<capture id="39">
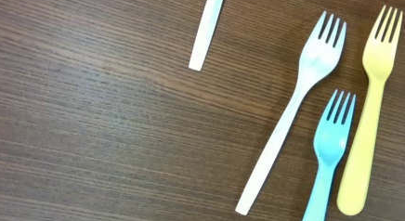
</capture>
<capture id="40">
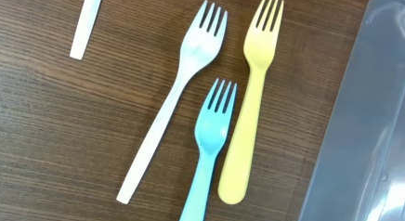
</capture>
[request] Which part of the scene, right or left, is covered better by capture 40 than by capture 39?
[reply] right
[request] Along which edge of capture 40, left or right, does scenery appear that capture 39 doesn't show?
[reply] right
